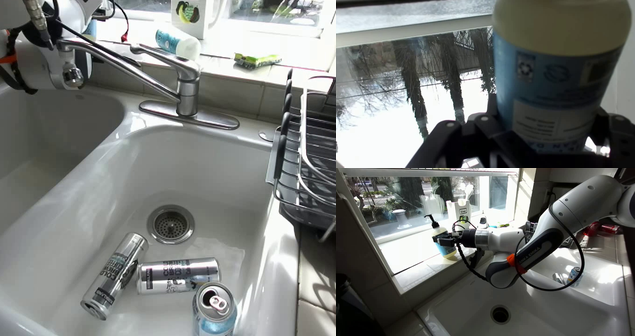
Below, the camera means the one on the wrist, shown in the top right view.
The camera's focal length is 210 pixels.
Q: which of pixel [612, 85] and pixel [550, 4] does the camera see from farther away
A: pixel [612, 85]
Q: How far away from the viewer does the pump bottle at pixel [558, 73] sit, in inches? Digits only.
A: 3.6
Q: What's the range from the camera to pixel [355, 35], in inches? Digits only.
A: 15.3
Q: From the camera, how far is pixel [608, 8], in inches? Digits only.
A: 3.3
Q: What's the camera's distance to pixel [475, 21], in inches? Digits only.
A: 18.0
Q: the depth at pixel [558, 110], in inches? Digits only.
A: 4.0
